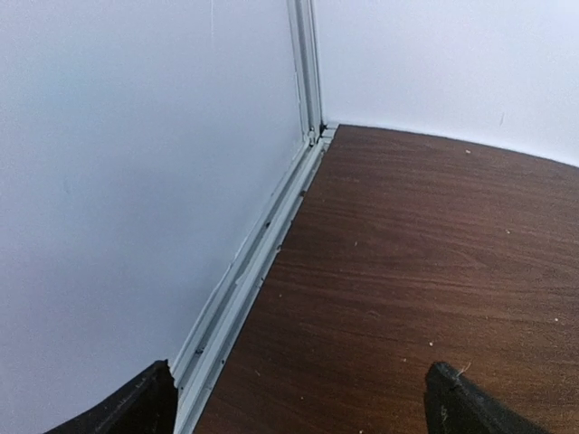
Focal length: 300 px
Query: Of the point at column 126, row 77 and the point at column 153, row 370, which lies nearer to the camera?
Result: point at column 153, row 370
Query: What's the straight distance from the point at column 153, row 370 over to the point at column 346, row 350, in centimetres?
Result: 16.3
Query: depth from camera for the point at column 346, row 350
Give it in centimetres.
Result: 21.4
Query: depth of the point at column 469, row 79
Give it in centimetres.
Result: 36.1
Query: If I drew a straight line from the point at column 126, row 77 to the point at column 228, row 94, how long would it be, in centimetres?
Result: 12.2
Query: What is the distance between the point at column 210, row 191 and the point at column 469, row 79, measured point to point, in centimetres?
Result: 38.9
